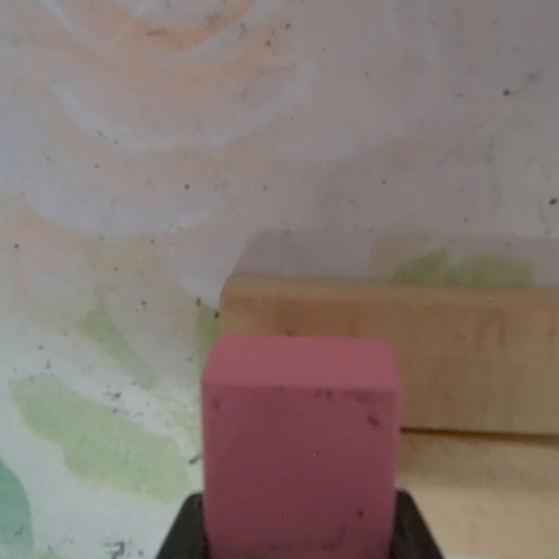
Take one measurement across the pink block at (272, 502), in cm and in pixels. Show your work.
Real size ≈ 2.7 cm
Opposite edges: (204, 502), (394, 502)
Size in the image = 394 − 204 = 190 px
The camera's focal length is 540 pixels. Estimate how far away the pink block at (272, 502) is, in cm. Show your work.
Distance = focal length × real size ÷ size in the image = 540 × 2.7 ÷ 190 = 7.7 cm
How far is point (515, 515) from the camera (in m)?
0.11
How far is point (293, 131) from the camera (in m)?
0.12
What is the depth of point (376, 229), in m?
0.12
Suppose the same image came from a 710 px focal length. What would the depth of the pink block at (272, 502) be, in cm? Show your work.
Distance = focal length × real size ÷ size in the image = 710 × 2.7 ÷ 190 = 10.1 cm
